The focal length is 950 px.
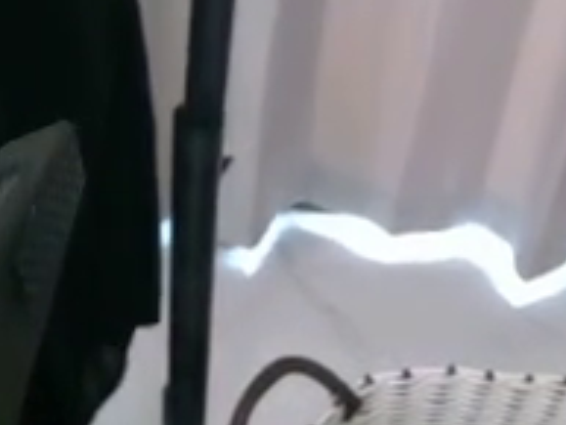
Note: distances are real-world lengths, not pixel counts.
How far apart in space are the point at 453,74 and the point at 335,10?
18.6 cm

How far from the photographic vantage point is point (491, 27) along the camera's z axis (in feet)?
3.83

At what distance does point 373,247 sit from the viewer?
56.25 inches

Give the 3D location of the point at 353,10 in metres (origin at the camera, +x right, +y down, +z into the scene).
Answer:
(0.088, -0.251, 1.150)

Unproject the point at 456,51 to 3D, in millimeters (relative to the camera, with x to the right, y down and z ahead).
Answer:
(224, -210, 1192)

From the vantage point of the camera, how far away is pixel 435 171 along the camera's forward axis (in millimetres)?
1350

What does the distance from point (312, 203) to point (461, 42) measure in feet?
1.15

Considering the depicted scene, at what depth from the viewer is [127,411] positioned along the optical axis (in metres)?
1.18

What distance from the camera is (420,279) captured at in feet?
4.60

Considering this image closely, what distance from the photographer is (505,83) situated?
1.24 m

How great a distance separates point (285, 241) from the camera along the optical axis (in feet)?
4.64

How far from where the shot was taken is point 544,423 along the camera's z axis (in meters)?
0.78

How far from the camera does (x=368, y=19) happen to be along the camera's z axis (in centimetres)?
115.8

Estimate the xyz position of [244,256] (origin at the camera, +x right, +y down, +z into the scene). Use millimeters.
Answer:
(-52, 60, 1378)
